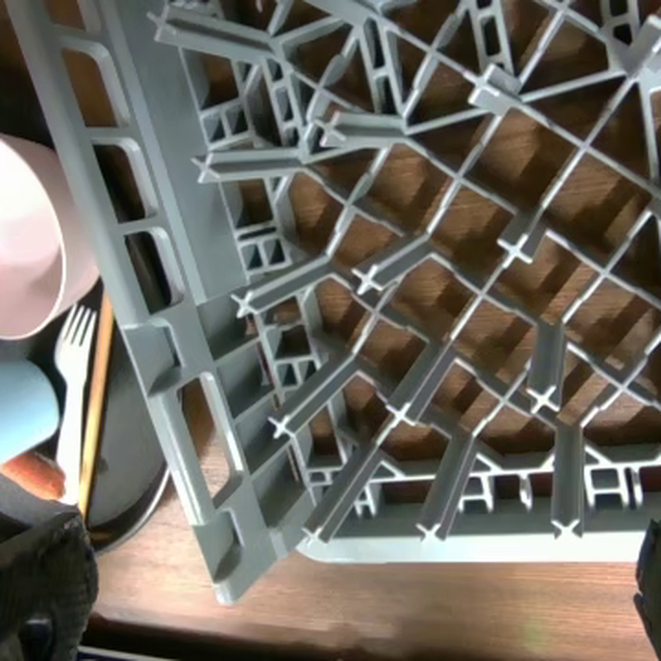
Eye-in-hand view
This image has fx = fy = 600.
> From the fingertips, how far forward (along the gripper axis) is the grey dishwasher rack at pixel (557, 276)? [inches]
7.8 inches.
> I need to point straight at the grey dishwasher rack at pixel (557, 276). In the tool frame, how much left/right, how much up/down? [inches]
3.5 inches right and 0.9 inches down.
